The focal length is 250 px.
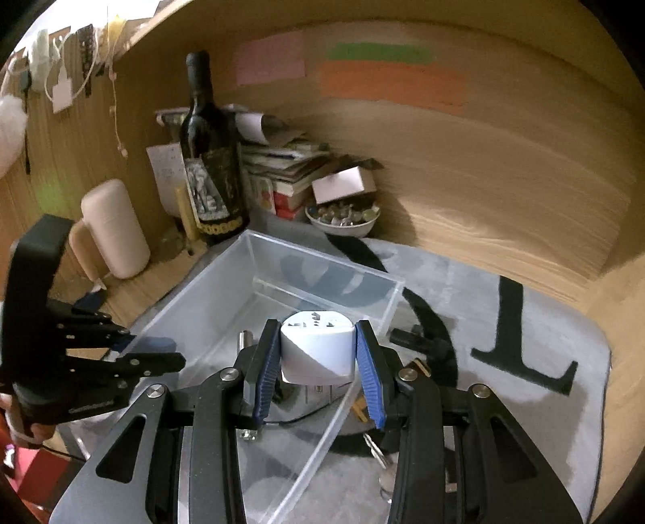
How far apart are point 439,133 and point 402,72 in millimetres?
99

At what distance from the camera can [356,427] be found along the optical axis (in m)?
0.174

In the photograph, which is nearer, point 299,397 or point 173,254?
point 299,397

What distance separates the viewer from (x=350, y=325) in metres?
0.113

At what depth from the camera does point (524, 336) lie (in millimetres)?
218

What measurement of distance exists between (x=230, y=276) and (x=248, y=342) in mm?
69

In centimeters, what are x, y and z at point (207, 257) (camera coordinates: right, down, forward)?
(-15.0, -1.4, 31.9)

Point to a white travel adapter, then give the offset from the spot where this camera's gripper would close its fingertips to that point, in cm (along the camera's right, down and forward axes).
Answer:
(317, 348), offset (0.0, 0.1, -1.7)

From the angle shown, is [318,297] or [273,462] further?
[318,297]

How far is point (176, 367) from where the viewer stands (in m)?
0.169

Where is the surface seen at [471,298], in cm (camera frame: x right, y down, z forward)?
(19.5, 3.9, 26.9)

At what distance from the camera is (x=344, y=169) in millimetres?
317

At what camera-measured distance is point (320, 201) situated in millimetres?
344

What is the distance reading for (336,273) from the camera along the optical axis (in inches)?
8.77

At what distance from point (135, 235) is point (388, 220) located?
1.355 feet

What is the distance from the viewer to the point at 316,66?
290 millimetres

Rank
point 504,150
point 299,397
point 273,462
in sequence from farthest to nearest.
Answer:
1. point 504,150
2. point 299,397
3. point 273,462

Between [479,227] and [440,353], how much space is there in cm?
22.1
